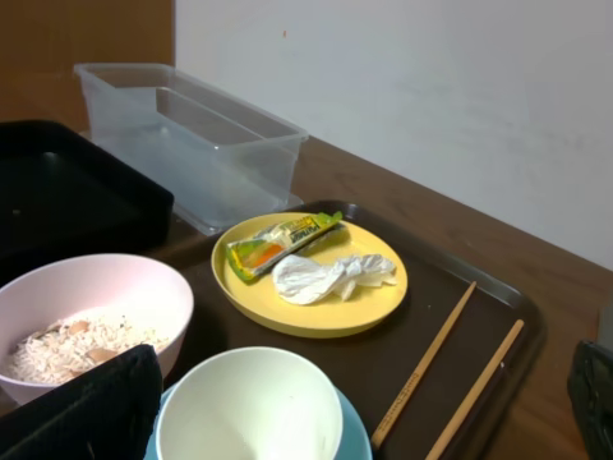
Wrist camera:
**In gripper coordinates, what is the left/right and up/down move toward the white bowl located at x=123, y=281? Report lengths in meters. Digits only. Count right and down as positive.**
(-0.173, 0.091)

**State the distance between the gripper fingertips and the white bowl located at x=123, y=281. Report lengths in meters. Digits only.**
0.270

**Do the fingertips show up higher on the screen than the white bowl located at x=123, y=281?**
no

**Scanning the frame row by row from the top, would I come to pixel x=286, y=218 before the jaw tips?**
yes

